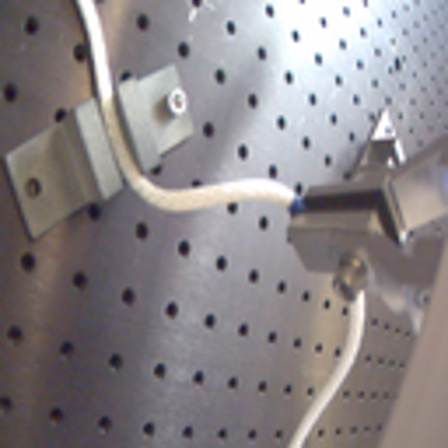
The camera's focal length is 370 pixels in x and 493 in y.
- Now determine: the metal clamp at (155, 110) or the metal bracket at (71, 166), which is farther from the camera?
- the metal clamp
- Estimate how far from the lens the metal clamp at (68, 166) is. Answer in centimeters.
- approximately 14.8 cm
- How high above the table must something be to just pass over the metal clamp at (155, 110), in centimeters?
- approximately 2.9 cm
